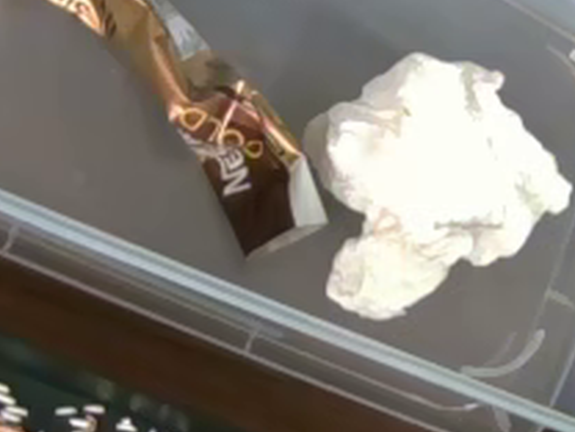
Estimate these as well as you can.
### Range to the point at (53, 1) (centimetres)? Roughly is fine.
34 cm

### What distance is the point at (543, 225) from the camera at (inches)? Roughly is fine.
14 in

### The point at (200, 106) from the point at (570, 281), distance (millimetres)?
162 mm

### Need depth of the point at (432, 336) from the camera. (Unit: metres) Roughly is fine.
0.35 m

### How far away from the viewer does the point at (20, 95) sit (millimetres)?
343 mm

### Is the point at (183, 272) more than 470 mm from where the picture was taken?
no

